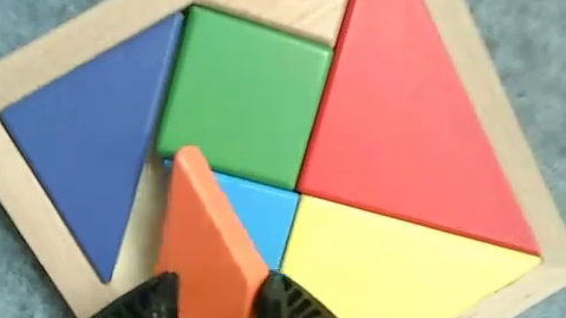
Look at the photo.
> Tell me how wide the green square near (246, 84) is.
Best guess: 3.5 centimeters.
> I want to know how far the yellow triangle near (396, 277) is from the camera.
Around 13.2 centimeters.
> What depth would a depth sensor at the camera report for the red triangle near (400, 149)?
About 12.8 centimeters from the camera.
